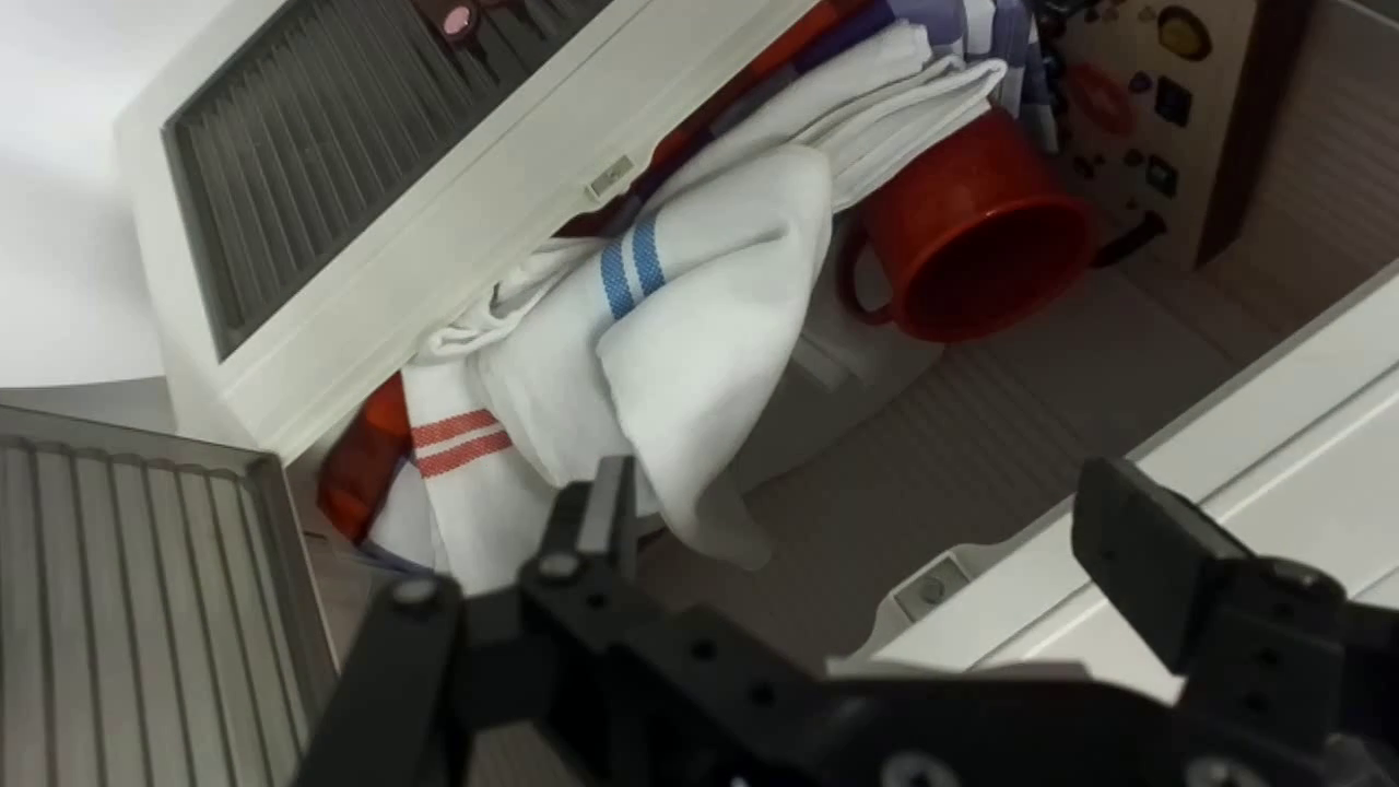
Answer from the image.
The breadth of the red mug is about 103 millimeters.
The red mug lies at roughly 366 millimeters from the camera.
